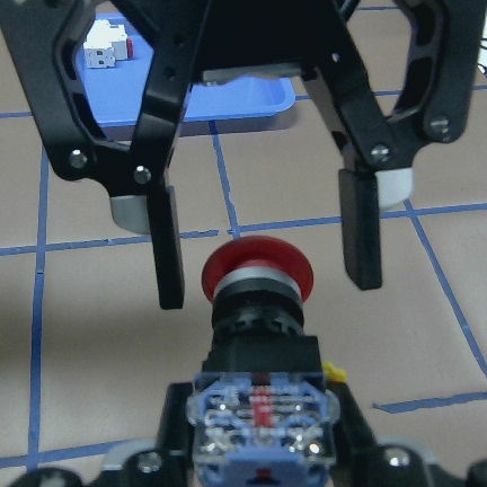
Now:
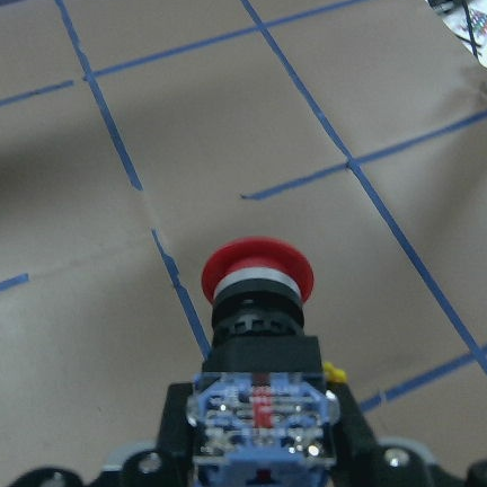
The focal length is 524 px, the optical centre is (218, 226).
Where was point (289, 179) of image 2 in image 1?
[428, 394]
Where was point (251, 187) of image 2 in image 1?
[387, 394]
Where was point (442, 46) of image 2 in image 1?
out of view
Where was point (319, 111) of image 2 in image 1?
[468, 319]
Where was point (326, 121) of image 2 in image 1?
[474, 333]
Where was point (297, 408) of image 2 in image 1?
moved
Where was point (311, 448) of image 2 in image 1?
moved
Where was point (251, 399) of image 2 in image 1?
moved
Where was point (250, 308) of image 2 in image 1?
moved
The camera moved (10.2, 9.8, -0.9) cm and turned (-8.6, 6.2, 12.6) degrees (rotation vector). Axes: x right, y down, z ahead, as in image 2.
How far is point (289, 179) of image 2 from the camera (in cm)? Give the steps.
In image 1: (428, 394)
Lens distortion: small
Without the rotation = (428, 394) rotated by (8.6, -6.2, -12.6) degrees = (381, 267)
Disparity in x = 381 - 289 = 92 px
Pixels from centre = 381 - 218 = 163 px
Depth = (focal length × move right - pixels from centre × move ahead) / disparity = (524 × 10.2 - 163 × (-0.9)) / 92 = (5344.8 - (-146.7)) / 92 = 5491.5 / 92 = 59.7 cm
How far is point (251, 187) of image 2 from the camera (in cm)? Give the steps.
In image 1: (387, 394)
Lens distortion: small
Without the rotation = (387, 394) rotated by (8.6, -6.2, -12.6) degrees = (345, 276)
Disparity in x = 345 - 251 = 94 px
Pixels from centre = 345 - 218 = 127 px
Depth = (focal length × move right - pixels from centre × move ahead) / disparity = (524 × 10.2 - 127 × (-0.9)) / 94 = (5344.8 - (-114.3)) / 94 = 5459.1 / 94 = 58.1 cm
